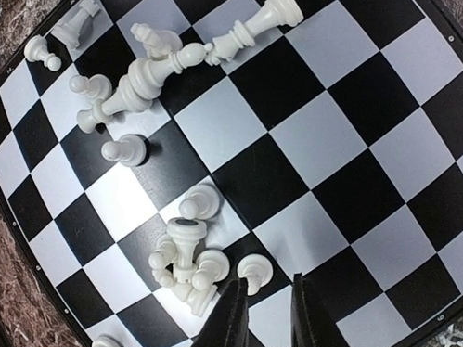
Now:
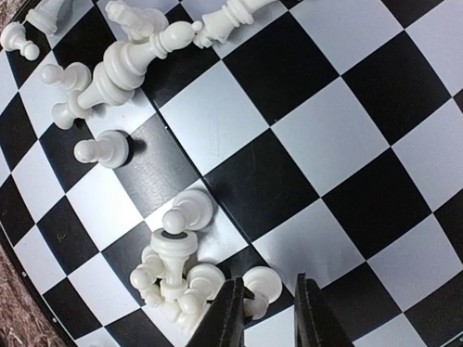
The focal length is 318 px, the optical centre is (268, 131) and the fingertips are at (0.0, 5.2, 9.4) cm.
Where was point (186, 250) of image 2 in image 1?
[197, 235]
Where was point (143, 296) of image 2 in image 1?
[157, 279]
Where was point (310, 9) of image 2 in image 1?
[301, 34]
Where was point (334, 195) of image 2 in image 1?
[322, 188]
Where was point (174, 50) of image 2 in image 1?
[189, 67]
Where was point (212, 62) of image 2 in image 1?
[220, 77]
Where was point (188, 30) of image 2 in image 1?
[201, 50]
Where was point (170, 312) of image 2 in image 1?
[181, 291]
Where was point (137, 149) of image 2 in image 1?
[154, 151]
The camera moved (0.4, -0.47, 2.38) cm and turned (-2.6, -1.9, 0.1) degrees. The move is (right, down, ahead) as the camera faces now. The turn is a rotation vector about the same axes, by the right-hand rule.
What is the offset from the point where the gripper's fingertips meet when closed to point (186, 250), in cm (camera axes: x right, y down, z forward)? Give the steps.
Same point in image 1: (197, 235)
Lens distortion: too large to triangulate
Depth ≈ 10.4 cm
Right of the camera ≈ -2.9 cm
Down from the camera ≈ 4.2 cm
From the fingertips = (right, down, depth) − fingertips = (-2.9, 4.2, 10.4) − (0.0, 5.2, 9.4) = (-2.9, -1.0, 1.0) cm
Between the fingers? maybe
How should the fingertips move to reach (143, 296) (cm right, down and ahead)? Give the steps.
Same point in image 1: (157, 279)
Lens distortion: too large to triangulate
Depth ≈ 10.8 cm
Right of the camera ≈ -5.0 cm
Down from the camera ≈ 6.5 cm
From the fingertips = (right, down, depth) − fingertips = (-5.0, 6.5, 10.8) − (0.0, 5.2, 9.4) = (-5.0, 1.3, 1.4) cm
Between the fingers? no
